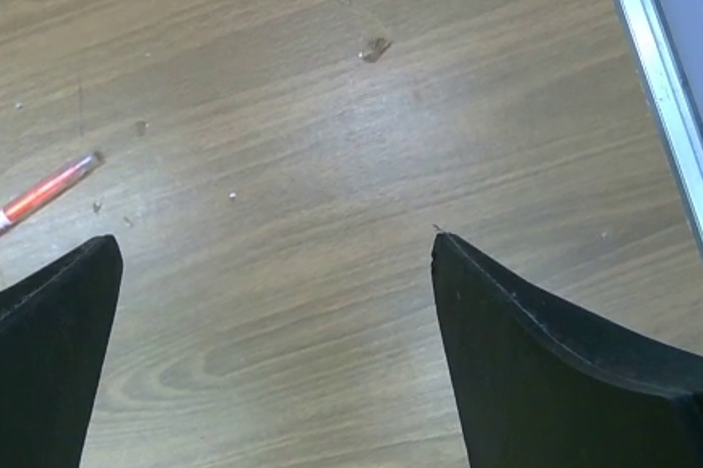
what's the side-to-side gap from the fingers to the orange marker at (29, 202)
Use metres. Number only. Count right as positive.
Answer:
-0.131
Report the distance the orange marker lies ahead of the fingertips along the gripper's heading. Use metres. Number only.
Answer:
0.115
